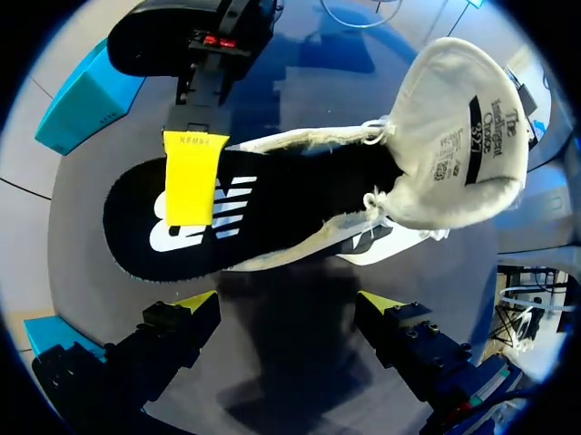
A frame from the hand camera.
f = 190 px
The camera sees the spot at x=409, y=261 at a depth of 178 mm.
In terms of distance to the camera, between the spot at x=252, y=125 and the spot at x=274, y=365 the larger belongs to the spot at x=252, y=125.
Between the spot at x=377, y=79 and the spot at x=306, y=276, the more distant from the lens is the spot at x=377, y=79.
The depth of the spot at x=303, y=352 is 162 mm.
